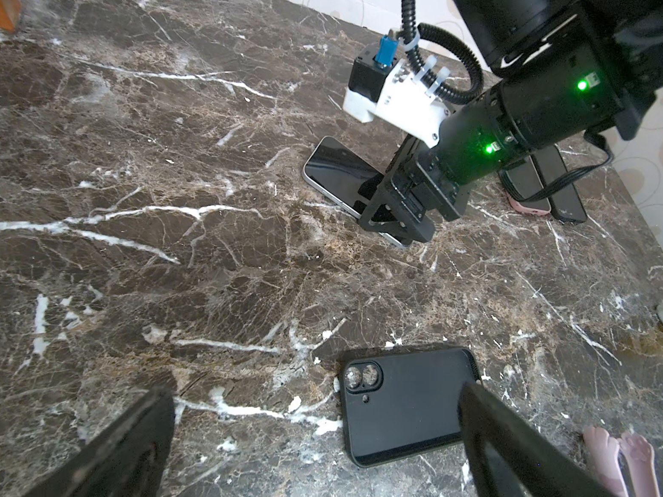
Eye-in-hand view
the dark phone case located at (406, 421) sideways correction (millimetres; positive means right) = 81
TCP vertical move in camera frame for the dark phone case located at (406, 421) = down
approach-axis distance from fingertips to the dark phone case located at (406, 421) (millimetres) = 96
